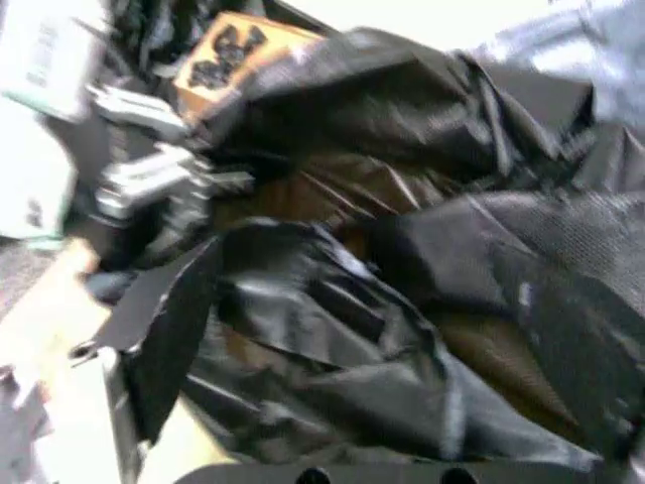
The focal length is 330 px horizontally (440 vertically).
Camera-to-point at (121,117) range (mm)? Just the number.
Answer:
162
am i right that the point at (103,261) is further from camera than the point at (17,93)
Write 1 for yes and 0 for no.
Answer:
1
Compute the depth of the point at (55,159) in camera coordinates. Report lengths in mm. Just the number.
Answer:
148
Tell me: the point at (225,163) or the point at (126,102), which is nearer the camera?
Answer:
point at (126,102)
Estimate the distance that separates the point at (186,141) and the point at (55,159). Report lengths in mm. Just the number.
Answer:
68
